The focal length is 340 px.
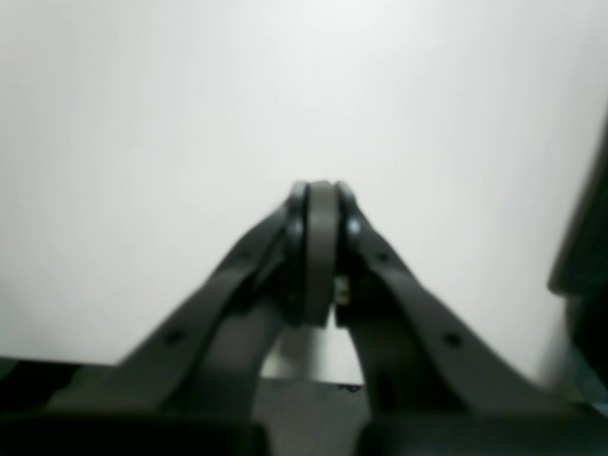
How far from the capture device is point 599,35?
0.124 meters

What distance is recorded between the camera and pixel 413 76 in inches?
4.86

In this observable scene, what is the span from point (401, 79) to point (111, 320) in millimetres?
144

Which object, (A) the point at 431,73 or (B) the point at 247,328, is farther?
(A) the point at 431,73

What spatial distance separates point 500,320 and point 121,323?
0.160m

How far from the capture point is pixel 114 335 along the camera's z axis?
13.9 cm

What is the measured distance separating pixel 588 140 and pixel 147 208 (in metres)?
0.174

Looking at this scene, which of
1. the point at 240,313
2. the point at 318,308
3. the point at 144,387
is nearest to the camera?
the point at 144,387

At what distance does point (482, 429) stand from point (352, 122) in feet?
0.354

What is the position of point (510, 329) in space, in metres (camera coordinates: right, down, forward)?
(0.094, 0.046, 0.152)

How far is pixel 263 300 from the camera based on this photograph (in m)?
0.087

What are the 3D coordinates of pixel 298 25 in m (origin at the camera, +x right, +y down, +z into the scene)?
(-0.002, -0.069, 0.117)

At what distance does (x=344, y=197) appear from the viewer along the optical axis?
0.345 ft

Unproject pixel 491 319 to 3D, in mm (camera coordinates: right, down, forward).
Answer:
(84, 41, 150)

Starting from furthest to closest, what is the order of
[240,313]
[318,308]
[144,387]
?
[318,308]
[240,313]
[144,387]

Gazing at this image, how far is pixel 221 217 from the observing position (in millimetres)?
131

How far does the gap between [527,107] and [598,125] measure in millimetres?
32

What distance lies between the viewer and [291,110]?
0.124 m

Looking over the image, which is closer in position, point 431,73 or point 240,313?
point 240,313

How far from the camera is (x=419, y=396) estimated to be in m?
0.062

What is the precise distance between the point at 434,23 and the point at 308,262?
0.095 metres

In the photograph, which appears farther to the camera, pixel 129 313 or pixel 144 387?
pixel 129 313

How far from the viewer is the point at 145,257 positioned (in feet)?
0.436
